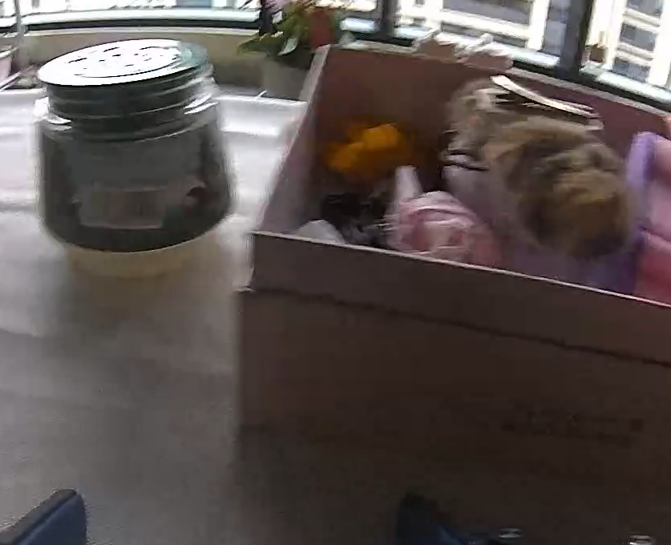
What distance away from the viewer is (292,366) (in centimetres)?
16.6

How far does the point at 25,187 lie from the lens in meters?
0.302

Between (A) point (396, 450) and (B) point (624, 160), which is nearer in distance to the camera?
(A) point (396, 450)

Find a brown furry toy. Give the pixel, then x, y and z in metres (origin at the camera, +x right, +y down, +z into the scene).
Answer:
[546, 173], at (0.070, -0.034, 0.188)

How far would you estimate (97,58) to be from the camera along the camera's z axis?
8.76 inches

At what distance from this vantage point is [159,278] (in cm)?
24.5

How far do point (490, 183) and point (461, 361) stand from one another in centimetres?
8.9

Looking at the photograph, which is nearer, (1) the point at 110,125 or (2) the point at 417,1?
(1) the point at 110,125

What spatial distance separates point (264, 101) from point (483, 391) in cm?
31.3

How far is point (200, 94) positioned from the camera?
22.2cm

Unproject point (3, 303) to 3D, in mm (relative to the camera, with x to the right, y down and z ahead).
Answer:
(-138, 9, 222)

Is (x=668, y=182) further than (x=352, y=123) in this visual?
No

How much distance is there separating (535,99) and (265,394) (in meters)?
0.163

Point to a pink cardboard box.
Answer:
(514, 381)

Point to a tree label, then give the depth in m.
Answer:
[137, 165], 0.213 m

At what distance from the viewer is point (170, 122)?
0.214 metres

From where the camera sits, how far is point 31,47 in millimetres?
2098

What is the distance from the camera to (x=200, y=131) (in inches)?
8.83

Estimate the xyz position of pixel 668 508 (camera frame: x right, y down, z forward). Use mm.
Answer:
(121, 76, 176)

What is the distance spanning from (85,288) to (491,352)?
6.59 inches
